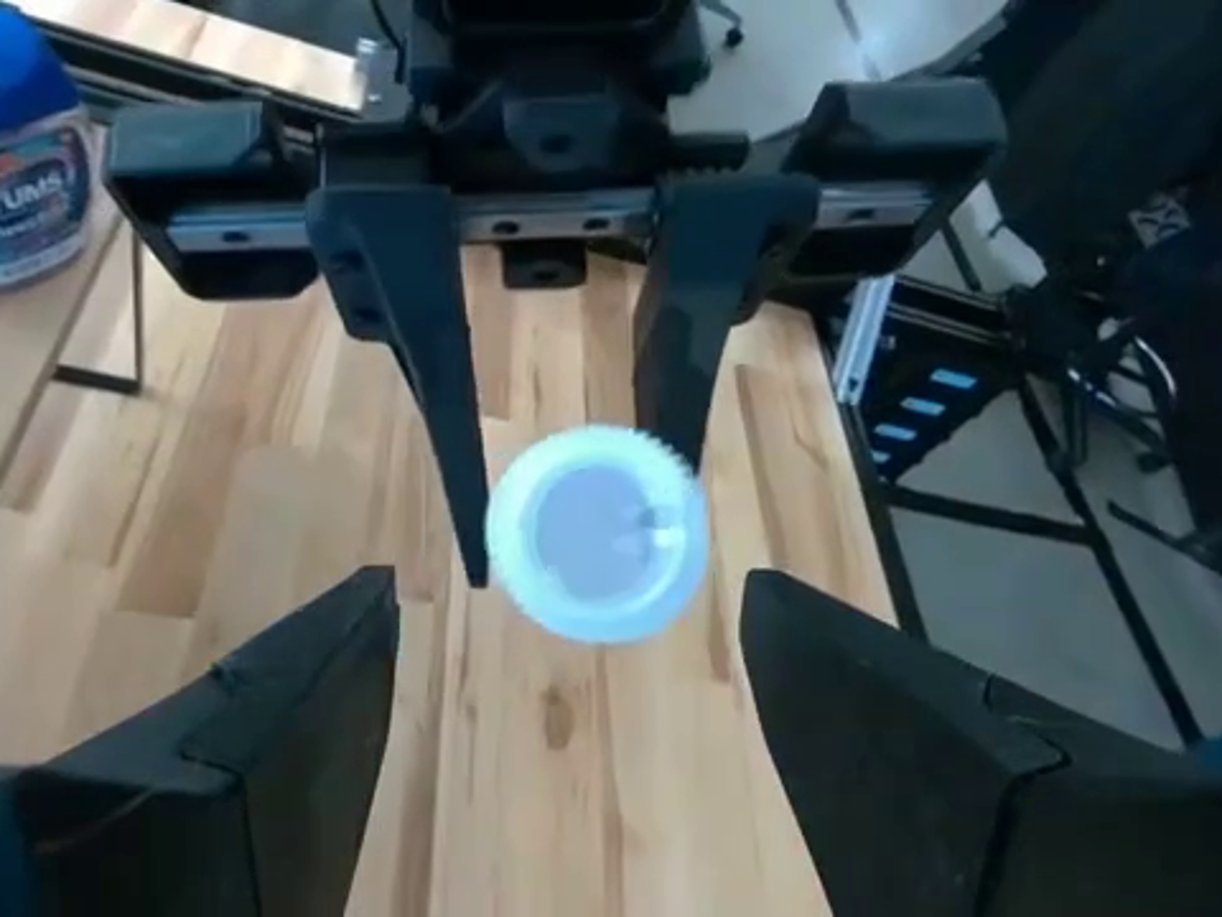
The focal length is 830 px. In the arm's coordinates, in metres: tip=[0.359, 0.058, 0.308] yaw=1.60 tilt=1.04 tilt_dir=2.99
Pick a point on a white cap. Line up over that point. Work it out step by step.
White cap: at (594, 520)
Going straight down, the gripper lands at: (588, 609)
Gap right in the image ≈ -0.002 m
Gap up in the image ≈ 0.009 m
Image right, in the arm's axes = (cos(yaw), sin(yaw)) = (cos(1.60), sin(1.60)) = (-0.029, 1.000)
Image up, in the arm's axes = (-sin(yaw), cos(yaw)) = (-1.000, -0.029)
Move = gap right × image right + gap up × image up = -0.002 × (-0.029, 1.000) + 0.009 × (-1.000, -0.029) = (-0.009, -0.002) m
Target = tip + move = (0.359, 0.058) + (-0.009, -0.002) = (0.350, 0.056) m
Distance to move = √((-0.009)² + (-0.002)²) = 0.009 m
Already lined up (within 0.02 m)? 0.009 < 0.02, so yes
